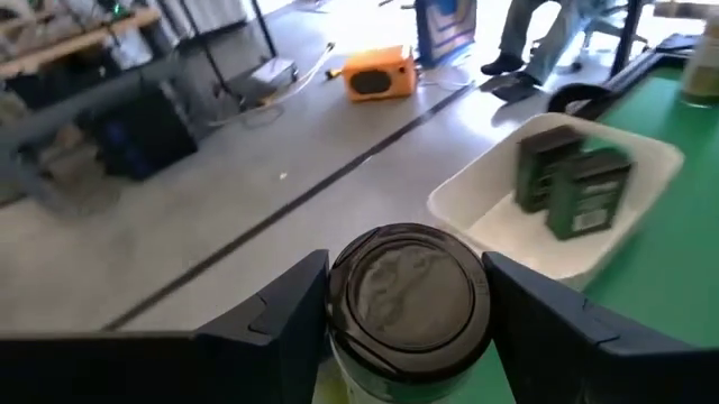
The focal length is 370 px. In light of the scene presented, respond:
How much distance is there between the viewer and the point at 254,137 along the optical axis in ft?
9.132

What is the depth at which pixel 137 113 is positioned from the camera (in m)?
2.585

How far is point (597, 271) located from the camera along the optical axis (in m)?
0.312

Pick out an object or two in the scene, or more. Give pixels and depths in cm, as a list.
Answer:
- white tray (507, 219): 40.5 cm
- dark-lidded round spice jar (410, 297): 8.9 cm

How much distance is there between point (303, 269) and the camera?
9.0 cm

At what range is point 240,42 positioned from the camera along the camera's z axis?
4.090 m

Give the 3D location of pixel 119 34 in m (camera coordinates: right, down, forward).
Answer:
(-1.634, -1.158, 2.421)

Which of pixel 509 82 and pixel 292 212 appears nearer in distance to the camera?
pixel 292 212

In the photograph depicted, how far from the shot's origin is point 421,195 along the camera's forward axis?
1869 millimetres

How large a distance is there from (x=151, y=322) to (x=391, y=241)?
1884mm

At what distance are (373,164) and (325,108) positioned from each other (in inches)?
37.35

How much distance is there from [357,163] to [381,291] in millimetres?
2142

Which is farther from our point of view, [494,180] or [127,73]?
[127,73]

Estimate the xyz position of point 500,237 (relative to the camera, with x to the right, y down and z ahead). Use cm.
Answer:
(14.8, 3.4, 39.0)

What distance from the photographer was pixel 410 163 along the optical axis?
210.0 centimetres

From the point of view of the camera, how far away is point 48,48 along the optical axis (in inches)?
87.38

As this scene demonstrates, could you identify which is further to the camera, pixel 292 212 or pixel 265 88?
pixel 265 88

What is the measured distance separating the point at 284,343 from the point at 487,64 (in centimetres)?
301.0
